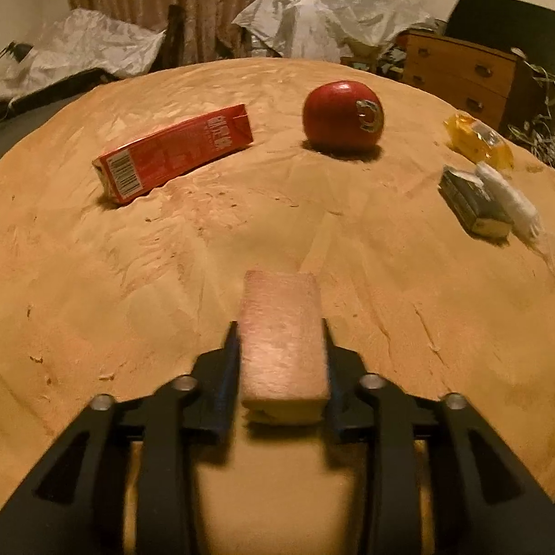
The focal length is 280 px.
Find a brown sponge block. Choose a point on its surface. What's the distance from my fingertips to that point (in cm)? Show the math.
Where the fingertips would meet: pixel (279, 335), depth ≈ 13.1 cm
Brown sponge block: pixel (283, 376), depth ≈ 8.5 cm
Forward = object depth - fingertip depth = 8.5 - 13.1 = -4.6 cm
Right of the fingertips ≈ 0.1 cm
Down from the fingertips ≈ 0.2 cm
Distance = √(forward² + right² + down²) = √((-4.6)² + 0.1² + 0.2²) = 4.6 cm
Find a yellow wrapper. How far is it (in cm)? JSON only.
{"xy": [473, 139], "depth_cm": 25.9}
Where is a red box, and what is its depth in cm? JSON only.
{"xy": [141, 166], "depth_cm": 17.9}
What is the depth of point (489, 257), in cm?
16.1
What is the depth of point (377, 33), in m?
1.35
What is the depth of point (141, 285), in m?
0.13
